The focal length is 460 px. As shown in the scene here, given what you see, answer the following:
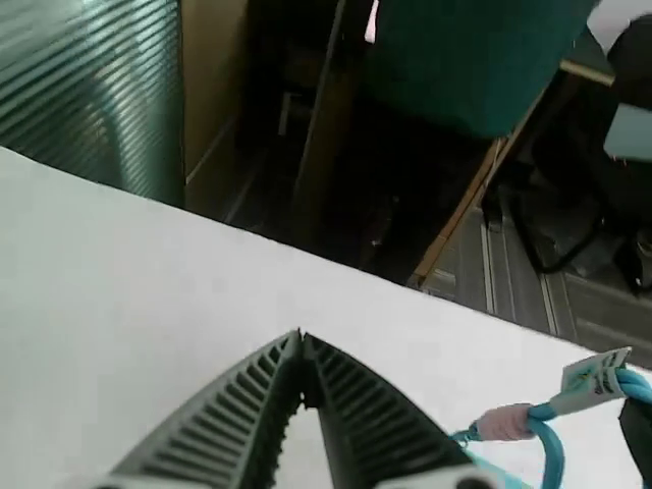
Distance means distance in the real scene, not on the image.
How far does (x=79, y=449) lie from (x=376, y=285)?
0.34 metres

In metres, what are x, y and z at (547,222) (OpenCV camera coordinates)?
(1.110, -0.126, 2.323)

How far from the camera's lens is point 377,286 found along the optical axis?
1.838ft

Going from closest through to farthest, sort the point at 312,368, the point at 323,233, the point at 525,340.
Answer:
1. the point at 312,368
2. the point at 525,340
3. the point at 323,233

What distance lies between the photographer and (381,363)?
0.48 m

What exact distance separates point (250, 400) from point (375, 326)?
1.390ft

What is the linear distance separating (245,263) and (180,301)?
0.286 ft

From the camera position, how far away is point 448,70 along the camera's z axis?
3.350 feet

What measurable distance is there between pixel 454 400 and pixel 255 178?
164.0 cm

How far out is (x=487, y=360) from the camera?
53.0cm

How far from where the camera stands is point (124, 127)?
1042mm

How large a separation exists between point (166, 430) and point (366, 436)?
3.9 cm

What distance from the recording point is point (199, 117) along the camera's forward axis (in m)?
1.43

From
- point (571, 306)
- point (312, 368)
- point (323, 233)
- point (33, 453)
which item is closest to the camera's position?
point (312, 368)

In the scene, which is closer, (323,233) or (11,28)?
(11,28)

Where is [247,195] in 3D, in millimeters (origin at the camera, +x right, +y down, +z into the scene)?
(-332, -218, 1909)

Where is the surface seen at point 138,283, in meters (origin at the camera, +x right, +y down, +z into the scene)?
(-0.194, 0.037, 0.474)

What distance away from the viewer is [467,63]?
3.267 ft

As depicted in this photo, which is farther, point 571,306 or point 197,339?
point 571,306

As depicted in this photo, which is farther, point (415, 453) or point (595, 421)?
point (595, 421)

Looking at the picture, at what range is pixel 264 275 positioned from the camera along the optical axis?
0.52m

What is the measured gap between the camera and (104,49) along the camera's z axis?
88.2cm

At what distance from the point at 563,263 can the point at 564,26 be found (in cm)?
137.1
